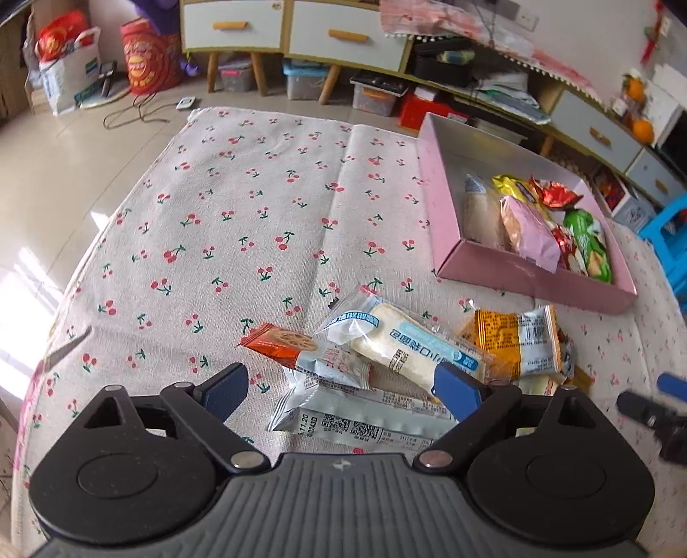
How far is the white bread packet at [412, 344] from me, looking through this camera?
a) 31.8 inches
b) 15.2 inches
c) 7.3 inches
c) 7.3 inches
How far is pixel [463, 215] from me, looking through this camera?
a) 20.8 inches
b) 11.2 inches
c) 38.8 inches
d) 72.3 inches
b) 11.2 inches
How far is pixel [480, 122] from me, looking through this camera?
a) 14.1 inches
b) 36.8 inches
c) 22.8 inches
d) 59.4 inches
b) 36.8 inches
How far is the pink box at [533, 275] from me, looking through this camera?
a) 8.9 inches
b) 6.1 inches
a) 8.9 inches
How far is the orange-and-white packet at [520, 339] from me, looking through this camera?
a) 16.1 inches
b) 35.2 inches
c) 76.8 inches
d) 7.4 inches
d) 7.4 inches
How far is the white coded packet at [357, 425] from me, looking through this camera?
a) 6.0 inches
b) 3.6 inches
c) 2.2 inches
a) 6.0 inches
